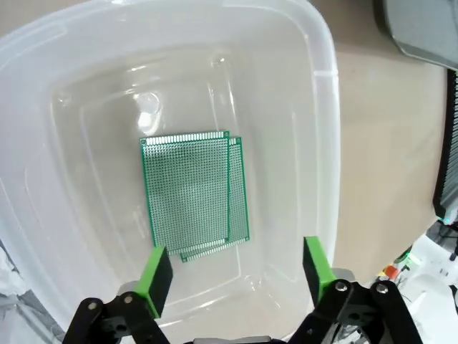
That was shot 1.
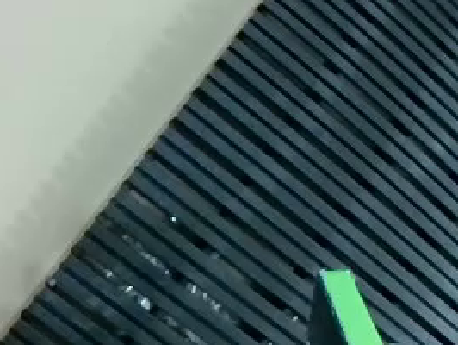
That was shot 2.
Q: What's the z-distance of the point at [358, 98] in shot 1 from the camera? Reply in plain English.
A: Its depth is about 11.5 inches.
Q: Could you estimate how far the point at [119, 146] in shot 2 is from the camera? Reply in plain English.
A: It's about 9.7 inches away.
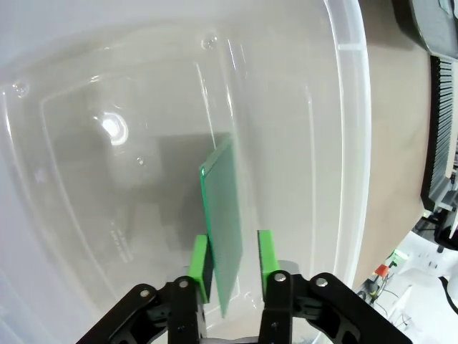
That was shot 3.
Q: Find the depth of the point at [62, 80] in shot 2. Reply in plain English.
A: Close to 9.7 inches.
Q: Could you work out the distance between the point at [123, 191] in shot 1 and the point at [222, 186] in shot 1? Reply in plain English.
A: Around 3.7 inches, point to point.
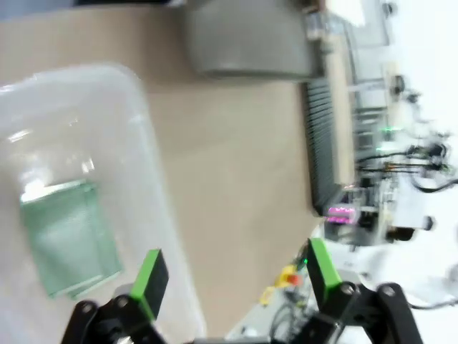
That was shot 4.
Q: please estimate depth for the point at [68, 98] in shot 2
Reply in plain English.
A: Maybe 9.7 inches.
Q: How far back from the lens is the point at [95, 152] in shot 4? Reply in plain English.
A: The depth is 10.2 inches.
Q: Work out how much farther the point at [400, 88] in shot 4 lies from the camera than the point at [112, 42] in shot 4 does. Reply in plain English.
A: Estimated 75.8 inches.
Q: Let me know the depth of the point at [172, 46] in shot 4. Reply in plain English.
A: Approximately 12.8 inches.
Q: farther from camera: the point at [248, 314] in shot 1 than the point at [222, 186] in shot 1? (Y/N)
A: Y
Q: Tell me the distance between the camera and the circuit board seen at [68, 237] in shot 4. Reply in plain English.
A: Somewhere near 9.6 inches.
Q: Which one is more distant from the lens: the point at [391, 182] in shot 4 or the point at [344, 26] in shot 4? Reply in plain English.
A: The point at [344, 26] in shot 4.
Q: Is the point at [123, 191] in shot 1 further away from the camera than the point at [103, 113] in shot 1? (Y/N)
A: Y
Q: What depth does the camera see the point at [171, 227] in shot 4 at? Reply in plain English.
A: That's 9.2 inches.
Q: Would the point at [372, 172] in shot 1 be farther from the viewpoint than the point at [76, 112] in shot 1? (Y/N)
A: Y
